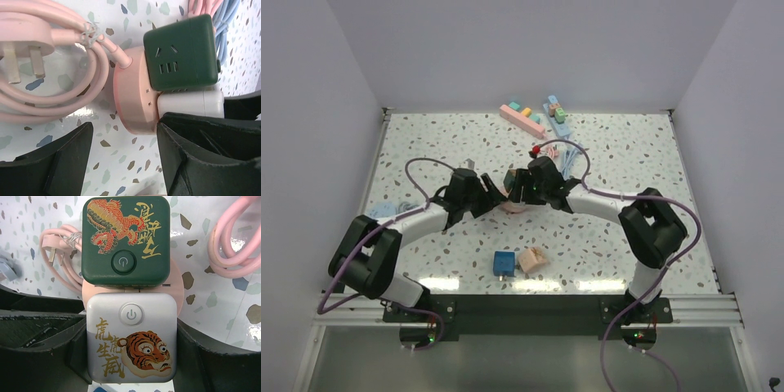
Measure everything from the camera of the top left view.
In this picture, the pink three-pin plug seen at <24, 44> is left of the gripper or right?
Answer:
left
